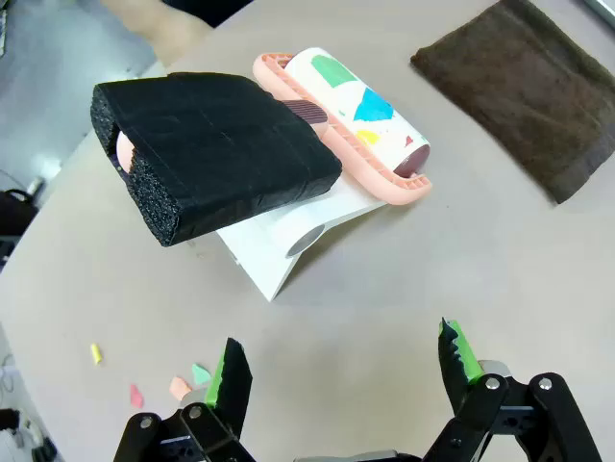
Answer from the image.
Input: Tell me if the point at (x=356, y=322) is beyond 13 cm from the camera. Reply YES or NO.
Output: YES
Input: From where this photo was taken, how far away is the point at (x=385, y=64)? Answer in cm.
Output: 25.1 cm from the camera.
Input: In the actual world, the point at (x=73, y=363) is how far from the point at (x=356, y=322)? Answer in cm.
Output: About 27.8 cm apart.
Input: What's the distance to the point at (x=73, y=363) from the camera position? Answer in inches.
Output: Estimated at 10.7 in.
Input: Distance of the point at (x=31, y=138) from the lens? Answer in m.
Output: I'd estimate 1.159 m.
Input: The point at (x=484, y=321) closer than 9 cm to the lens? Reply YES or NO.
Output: NO
